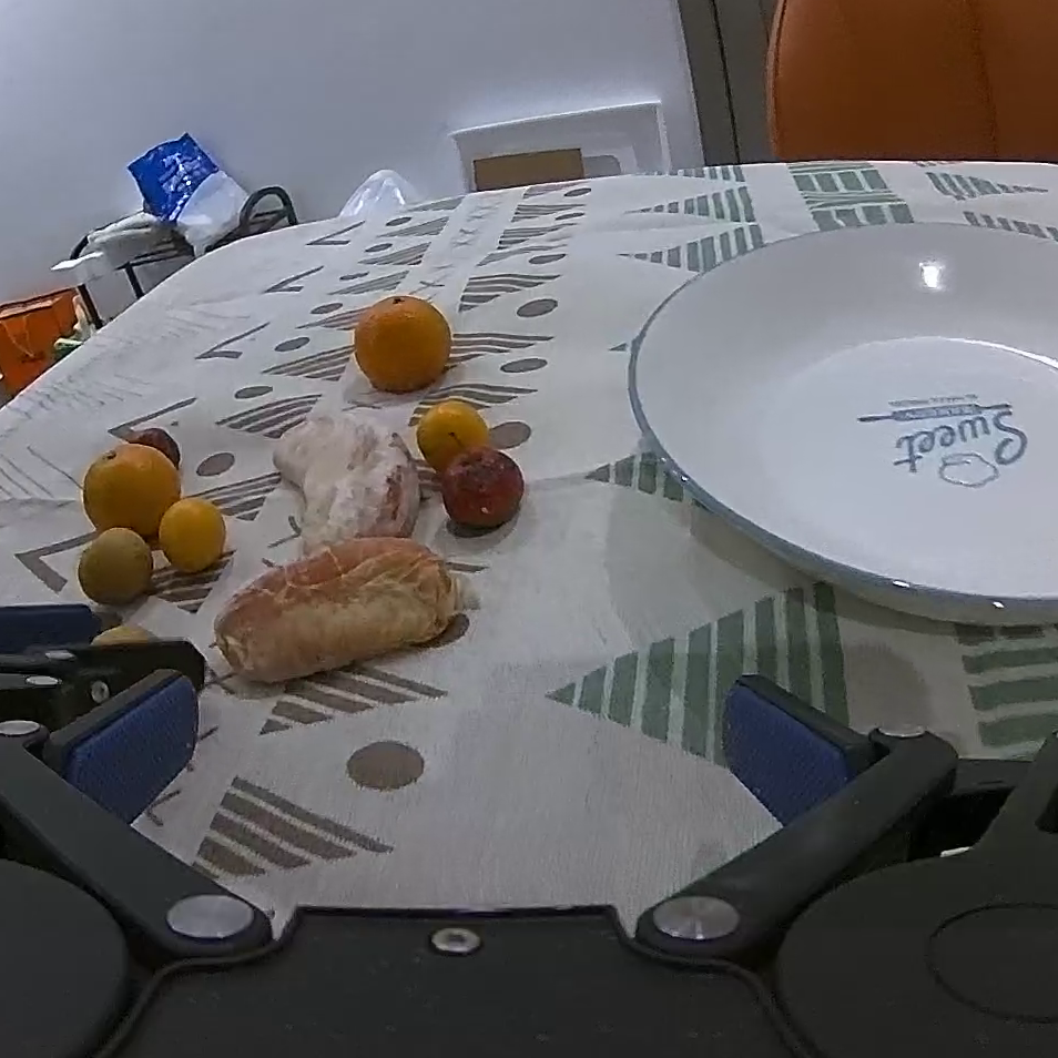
Question: Estimate the red fruit located at column 484, row 481's real width, not how big it looks in the image.
Answer: 1.0 in.

Question: The yellow fruit located at column 194, row 531 or the orange located at column 404, row 336, farther from camera?
Answer: The orange.

Question: Find the true width of the orange located at column 404, row 336.
Answer: 1.6 in.

Question: Let me check the distance from the plate located at column 988, row 426 to the orange located at column 404, row 336.
Answer: 8.9 in.

